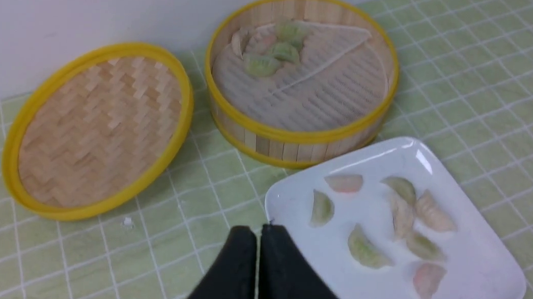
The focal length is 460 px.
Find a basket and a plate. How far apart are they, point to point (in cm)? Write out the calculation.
Basket: at (297, 117), depth ≈ 61.8 cm
Plate: at (482, 287), depth ≈ 50.5 cm
Gap in the image plane ≈ 27.2 cm
Depth gap = 61.8 - 50.5 = 11.3 cm
Straight-line distance = sqrt(gap in the image plane^2 + depth gap^2) = sqrt(27.2^2 + 11.3^2) = 29.5 cm
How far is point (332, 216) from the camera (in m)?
0.555
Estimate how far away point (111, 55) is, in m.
0.659
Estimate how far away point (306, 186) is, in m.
0.574
